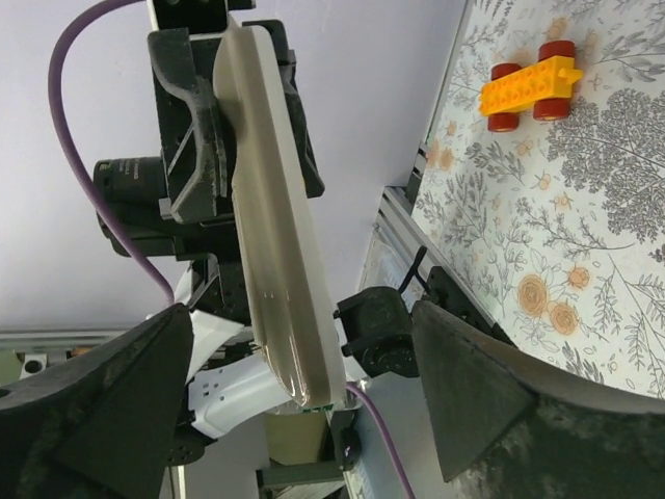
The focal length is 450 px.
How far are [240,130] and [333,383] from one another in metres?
0.09

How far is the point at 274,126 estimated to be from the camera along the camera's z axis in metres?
0.14

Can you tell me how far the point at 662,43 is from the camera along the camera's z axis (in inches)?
12.72

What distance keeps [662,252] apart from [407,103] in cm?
44.0

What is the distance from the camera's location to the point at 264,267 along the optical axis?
14.8 centimetres

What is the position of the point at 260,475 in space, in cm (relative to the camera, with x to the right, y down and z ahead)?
(-36.8, 114.9, 224.2)

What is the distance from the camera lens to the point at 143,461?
0.10m

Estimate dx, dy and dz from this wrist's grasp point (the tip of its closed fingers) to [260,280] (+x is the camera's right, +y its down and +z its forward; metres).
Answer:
(-0.015, -0.009, 0.004)

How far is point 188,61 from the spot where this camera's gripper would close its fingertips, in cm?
14.2

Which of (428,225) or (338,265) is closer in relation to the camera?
(428,225)

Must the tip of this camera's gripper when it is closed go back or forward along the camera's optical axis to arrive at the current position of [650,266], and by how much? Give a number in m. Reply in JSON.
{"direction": "forward", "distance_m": 0.178}

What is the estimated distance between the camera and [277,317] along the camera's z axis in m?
0.14

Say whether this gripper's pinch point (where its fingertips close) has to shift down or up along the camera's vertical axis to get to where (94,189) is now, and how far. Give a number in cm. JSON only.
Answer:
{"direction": "up", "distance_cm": 5.9}

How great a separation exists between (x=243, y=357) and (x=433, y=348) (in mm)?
409

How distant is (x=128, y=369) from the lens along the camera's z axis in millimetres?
92

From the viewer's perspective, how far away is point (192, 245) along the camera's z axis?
1.076 feet

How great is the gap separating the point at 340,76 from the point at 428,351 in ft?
1.89

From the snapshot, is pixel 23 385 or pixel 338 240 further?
pixel 338 240

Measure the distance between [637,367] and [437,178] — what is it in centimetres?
32.9

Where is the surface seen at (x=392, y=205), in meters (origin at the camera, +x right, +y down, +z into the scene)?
(0.094, -0.071, 0.729)

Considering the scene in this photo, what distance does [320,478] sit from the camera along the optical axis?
2.32 meters

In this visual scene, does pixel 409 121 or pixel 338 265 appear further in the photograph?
pixel 338 265

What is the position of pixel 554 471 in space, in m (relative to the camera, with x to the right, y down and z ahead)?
(0.032, 0.032, 0.066)

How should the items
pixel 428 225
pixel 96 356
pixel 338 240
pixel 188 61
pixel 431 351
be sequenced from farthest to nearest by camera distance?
pixel 338 240
pixel 428 225
pixel 188 61
pixel 431 351
pixel 96 356

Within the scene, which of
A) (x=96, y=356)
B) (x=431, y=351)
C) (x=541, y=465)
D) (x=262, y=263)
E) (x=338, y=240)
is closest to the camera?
(x=541, y=465)

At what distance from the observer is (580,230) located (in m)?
0.38

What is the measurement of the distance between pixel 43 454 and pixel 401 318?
42.1 centimetres
